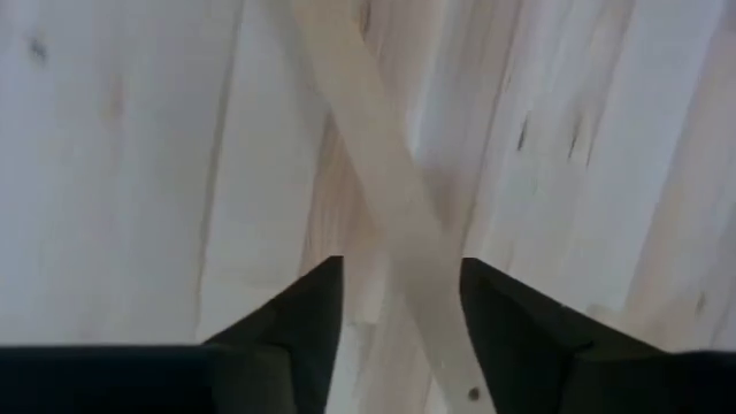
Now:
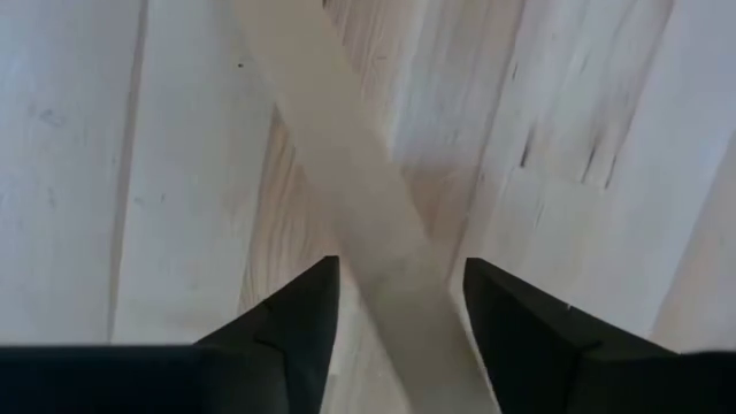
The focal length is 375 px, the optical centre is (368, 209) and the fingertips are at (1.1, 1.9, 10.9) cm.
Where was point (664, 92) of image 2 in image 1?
[627, 84]
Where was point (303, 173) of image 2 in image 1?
[349, 160]
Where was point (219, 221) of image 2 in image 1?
[284, 201]
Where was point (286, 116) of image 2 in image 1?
[337, 117]
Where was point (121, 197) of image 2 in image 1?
[210, 186]
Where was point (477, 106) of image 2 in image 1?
[482, 104]
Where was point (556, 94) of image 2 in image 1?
[544, 90]
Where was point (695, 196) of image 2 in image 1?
[657, 170]
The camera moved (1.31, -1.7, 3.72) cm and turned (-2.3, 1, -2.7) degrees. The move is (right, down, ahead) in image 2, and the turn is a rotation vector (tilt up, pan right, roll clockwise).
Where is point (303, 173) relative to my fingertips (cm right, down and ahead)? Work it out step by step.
Match in image 1: (349, 160)
Lens distortion: small
Corrected for the turn = (349, 160) rotated by (2.3, -1, 2.7) degrees = (345, 144)
Parallax in x = 345 - 303 = 42 px
Pixels from centre = 345 - 368 = -23 px
Depth = (focal length * move right - pixels from centre * move ahead) / parallax = (375 * 1.31 - (-23) * 3.72) / 42 = (491.25 - (-85.56)) / 42 = 576.81 / 42 = 13.7 cm
Right of the camera = (x - centre x) * depth / focal length = (303 - 368) * 13.7 / 375 = -2.4 cm
Down from the camera = (y - centre y) * depth / focal length = (173 - 209) * 13.7 / 375 = -1.3 cm
From the fingertips = (right, down, depth) - fingertips = (-2.4, -1.3, 13.7) - (1.1, 1.9, 10.9) = (-3.5, -3.2, 2.8) cm
Would closing now pinch that exact spot? no
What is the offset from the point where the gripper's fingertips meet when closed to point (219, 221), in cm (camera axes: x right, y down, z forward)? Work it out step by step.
Match in image 1: (284, 201)
Lens distortion: small
Corrected for the turn = (284, 201) rotated by (2.3, -1, 2.7) degrees = (278, 182)
Parallax in x = 278 - 219 = 59 px
Pixels from centre = 278 - 368 = -90 px
Depth = (focal length * move right - pixels from centre * move ahead) / parallax = (375 * 1.31 - (-90) * 3.72) / 59 = (491.25 - (-334.8)) / 59 = 826.05 / 59 = 14.0 cm
Right of the camera = (x - centre x) * depth / focal length = (219 - 368) * 14.0 / 375 = -5.6 cm
Down from the camera = (y - centre y) * depth / focal length = (221 - 209) * 14.0 / 375 = 0.4 cm
From the fingertips = (right, down, depth) - fingertips = (-5.6, 0.4, 14.0) - (1.1, 1.9, 10.9) = (-6.7, -1.5, 3.1) cm
Would closing now pinch that exact spot? no
